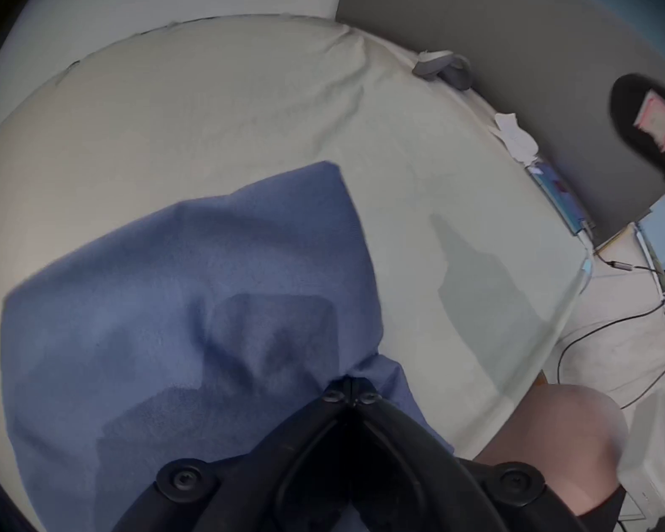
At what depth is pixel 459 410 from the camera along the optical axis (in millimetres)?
121

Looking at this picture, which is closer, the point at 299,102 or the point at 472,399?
the point at 472,399

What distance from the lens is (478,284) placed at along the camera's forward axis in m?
0.16

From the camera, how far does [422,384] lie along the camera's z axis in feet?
0.41

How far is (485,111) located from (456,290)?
0.57m

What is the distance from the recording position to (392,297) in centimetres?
14.2

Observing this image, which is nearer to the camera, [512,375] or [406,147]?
[512,375]

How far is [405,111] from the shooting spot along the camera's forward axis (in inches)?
10.67

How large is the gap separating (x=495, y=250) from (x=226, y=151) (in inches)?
9.74

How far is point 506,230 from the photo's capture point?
0.21 metres

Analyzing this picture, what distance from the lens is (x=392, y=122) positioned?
244mm

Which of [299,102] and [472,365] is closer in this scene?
[472,365]

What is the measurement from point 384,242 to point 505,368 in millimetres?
136

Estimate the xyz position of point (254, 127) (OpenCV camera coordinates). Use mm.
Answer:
(-71, -123, 187)

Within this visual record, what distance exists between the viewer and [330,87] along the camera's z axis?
0.844ft

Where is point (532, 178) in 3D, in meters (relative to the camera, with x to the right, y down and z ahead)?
(0.363, -0.169, 0.320)

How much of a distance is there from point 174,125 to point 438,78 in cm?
61.6

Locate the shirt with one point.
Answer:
(167,292)
